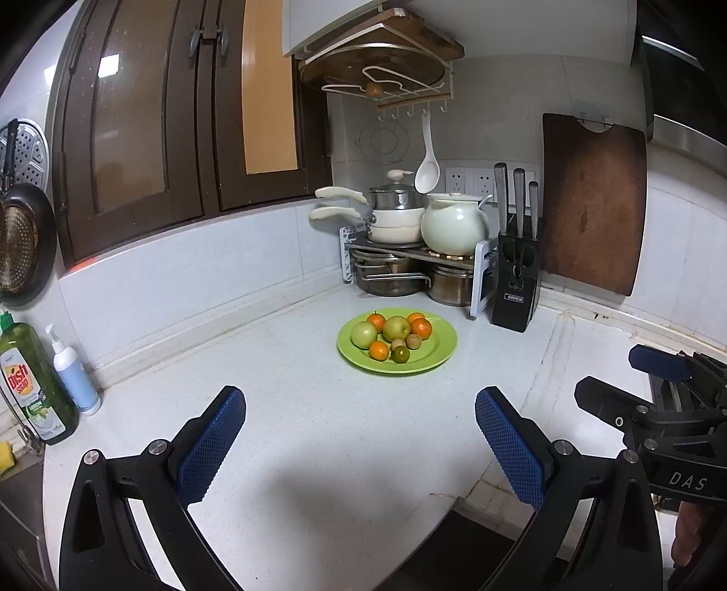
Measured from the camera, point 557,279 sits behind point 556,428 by 29.2 cm.
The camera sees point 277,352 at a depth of 51.7 cm.
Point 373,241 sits 71.6 cm from the camera.
